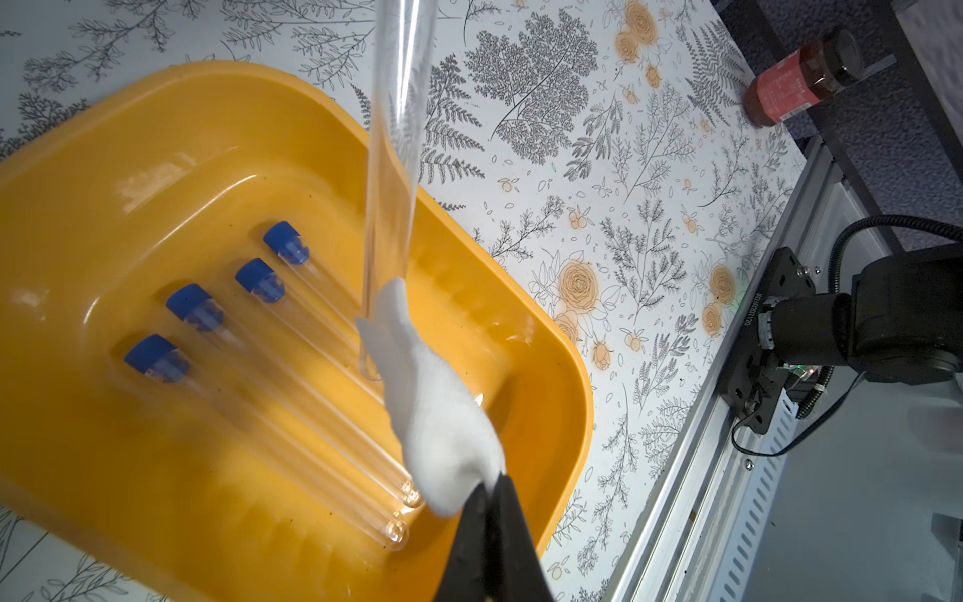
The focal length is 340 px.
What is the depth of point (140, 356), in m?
0.15
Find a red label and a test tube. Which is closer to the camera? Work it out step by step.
Red label: pixel (787, 97), depth ≈ 36.5 cm
Test tube: pixel (155, 358), depth ≈ 15.2 cm
Compare the depths: 15.2 < 36.5
Answer: test tube
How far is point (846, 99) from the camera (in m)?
0.43
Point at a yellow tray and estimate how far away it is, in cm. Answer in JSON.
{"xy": [142, 197], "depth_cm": 14.7}
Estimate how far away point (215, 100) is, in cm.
13.9
